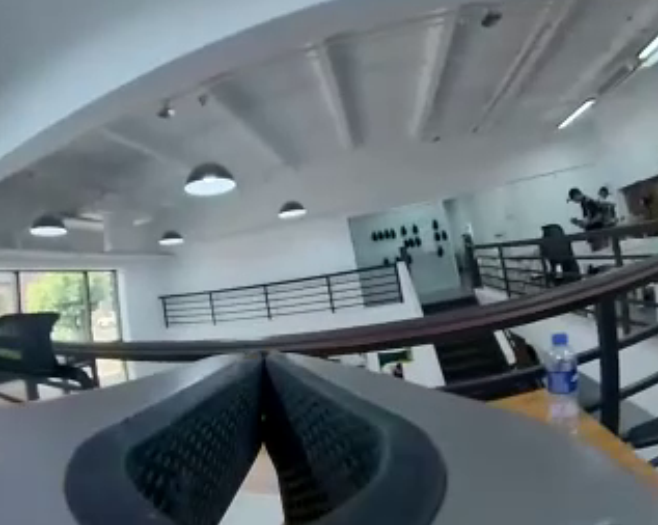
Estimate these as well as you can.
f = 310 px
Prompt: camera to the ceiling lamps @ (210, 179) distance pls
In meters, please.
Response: about 2.754 m

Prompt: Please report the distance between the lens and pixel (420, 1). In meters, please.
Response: about 0.987 m

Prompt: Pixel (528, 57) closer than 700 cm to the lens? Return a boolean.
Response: true

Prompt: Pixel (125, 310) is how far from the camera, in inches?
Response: about 237.9 in

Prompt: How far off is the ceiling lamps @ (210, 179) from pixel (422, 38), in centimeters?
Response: about 315.5 cm

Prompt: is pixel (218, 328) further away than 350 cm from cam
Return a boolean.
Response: true

